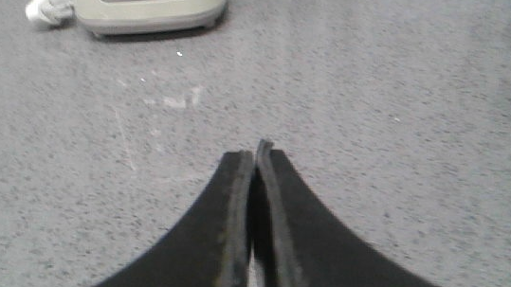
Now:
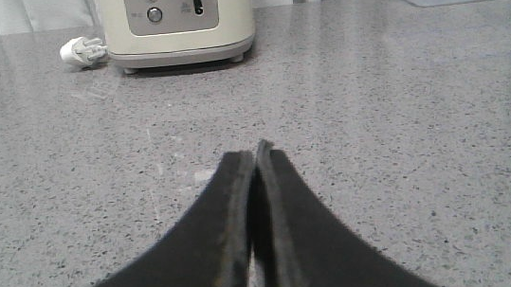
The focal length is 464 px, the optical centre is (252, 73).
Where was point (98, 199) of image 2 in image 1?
[78, 191]
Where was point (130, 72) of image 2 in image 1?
[100, 37]
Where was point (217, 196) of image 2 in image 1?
on the gripper
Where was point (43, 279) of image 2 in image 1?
[33, 280]
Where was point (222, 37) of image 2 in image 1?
[193, 6]
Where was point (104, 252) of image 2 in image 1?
[88, 251]
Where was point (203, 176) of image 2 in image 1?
[178, 167]
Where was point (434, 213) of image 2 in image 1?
[386, 214]
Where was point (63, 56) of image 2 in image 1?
[30, 17]
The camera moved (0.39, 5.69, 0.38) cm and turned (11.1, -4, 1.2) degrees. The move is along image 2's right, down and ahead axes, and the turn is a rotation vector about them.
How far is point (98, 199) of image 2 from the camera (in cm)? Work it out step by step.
In image 1: (78, 191)
Lens distortion: small
Without the rotation = (78, 191) rotated by (-11.1, 4, -1.2) degrees = (107, 292)
Disparity in y = 292 - 199 = 93 px
Pixels from centre = 292 - 73 = 219 px
Depth = (focal length · move down - pixels from centre · move ahead) / disparity = (464 · 5.69 - 219 · 0.38) / 93 = (2640.16 - 83.22) / 93 = 2556.94 / 93 = 27.5 cm
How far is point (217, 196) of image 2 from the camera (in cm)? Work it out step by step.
In image 1: it moves with the camera, so can't triangulate
Depth by eye ≈ 9.4 cm
